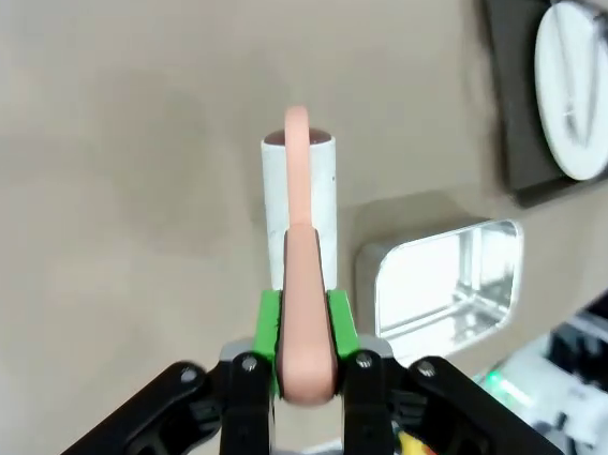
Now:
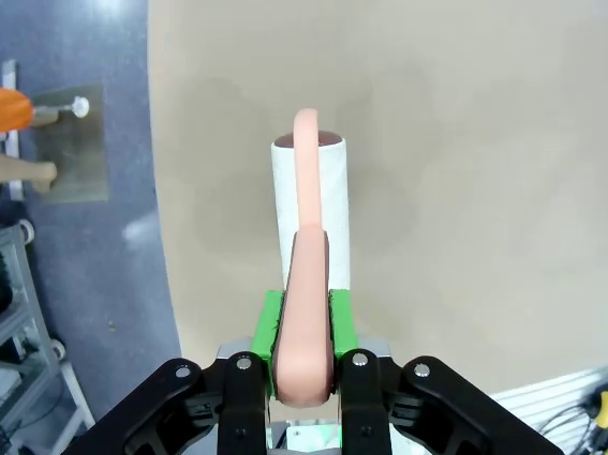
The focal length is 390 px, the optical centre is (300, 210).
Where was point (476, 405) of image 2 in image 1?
on the gripper
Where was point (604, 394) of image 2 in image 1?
[403, 434]
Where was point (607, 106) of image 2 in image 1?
[221, 192]
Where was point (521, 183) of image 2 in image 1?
[108, 305]
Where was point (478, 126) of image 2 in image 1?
[42, 260]
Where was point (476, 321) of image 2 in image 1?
hidden
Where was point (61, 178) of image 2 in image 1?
out of view
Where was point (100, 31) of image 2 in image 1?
out of view
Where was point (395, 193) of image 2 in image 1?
out of view
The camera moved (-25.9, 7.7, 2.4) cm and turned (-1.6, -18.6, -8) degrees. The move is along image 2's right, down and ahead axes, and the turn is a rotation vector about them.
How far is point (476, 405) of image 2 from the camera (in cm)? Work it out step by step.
In image 1: it moves with the camera, so can't triangulate
Estimated depth ≈ 8.7 cm
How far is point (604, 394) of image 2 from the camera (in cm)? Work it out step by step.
In image 1: (403, 434)
Lens distortion: too large to triangulate
Estimated depth ≈ 51.5 cm
